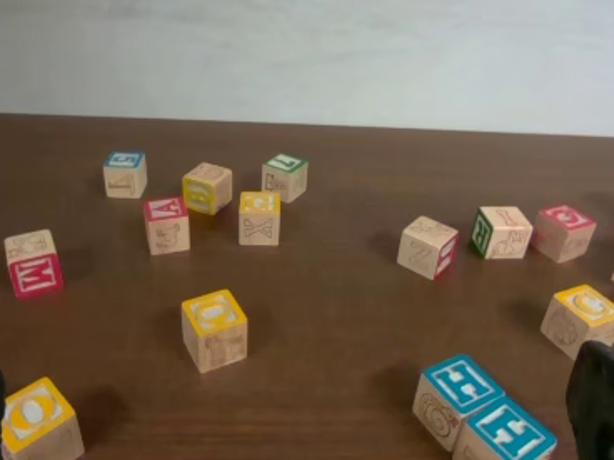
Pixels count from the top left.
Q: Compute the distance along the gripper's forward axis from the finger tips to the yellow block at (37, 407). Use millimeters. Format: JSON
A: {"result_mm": 112}
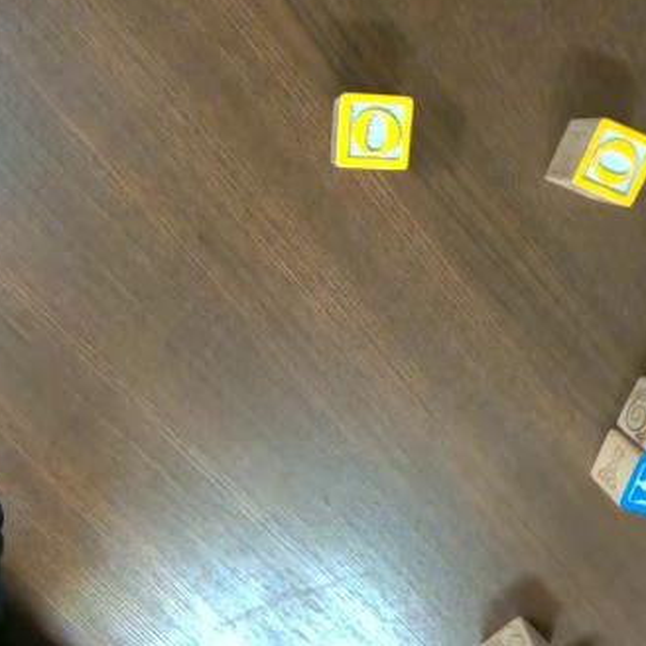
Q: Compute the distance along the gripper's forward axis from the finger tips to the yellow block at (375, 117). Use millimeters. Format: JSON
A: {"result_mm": 201}
